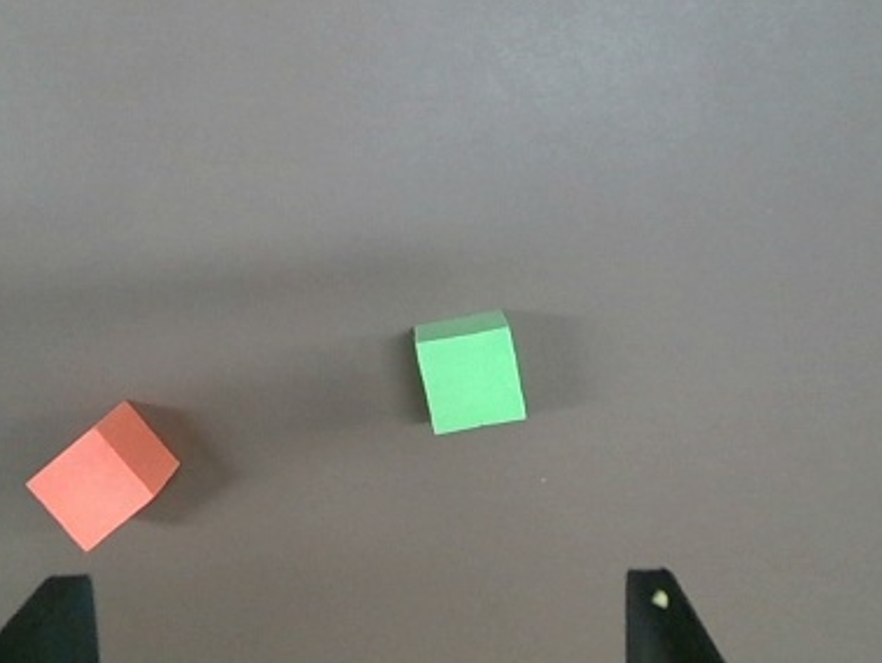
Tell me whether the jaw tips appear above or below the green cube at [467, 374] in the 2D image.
The jaw tips appear below the green cube at [467, 374] in the 2D image.
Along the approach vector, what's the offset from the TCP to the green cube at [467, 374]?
39.0cm.
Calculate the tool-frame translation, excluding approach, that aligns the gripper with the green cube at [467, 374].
The gripper should go 4.2cm right and 5.9cm down.
